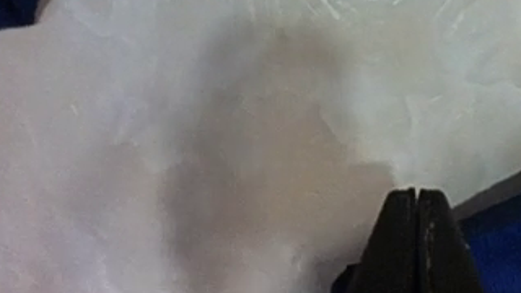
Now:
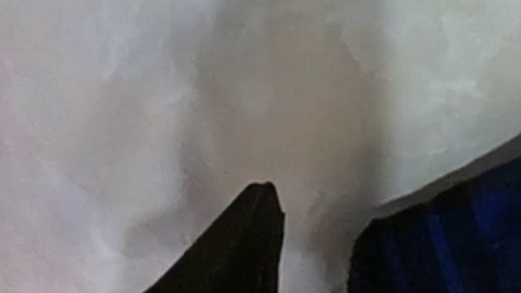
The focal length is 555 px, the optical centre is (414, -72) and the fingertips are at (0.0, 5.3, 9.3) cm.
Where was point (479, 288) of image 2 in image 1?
out of view
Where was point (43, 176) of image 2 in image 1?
[55, 225]
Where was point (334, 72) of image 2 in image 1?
[315, 144]
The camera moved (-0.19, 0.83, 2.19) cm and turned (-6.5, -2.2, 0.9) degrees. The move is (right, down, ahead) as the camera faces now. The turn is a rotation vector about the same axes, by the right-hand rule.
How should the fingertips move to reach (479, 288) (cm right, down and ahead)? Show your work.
Match in image 1: out of view, so can't triangulate
Estimated depth ≈ 9.9 cm
Right of the camera ≈ 1.4 cm
Down from the camera ≈ 7.6 cm
From the fingertips = (right, down, depth) - fingertips = (1.4, 7.6, 9.9) - (0.0, 5.3, 9.3) = (1.4, 2.3, 0.6) cm
Between the fingers? no
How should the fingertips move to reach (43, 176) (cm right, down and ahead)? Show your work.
Match in image 1: (55, 225)
Lens distortion: too large to triangulate
Estimated depth ≈ 10.6 cm
Right of the camera ≈ -9.2 cm
Down from the camera ≈ 6.1 cm
From the fingertips = (right, down, depth) - fingertips = (-9.2, 6.1, 10.6) - (0.0, 5.3, 9.3) = (-9.2, 0.8, 1.3) cm
Between the fingers? no
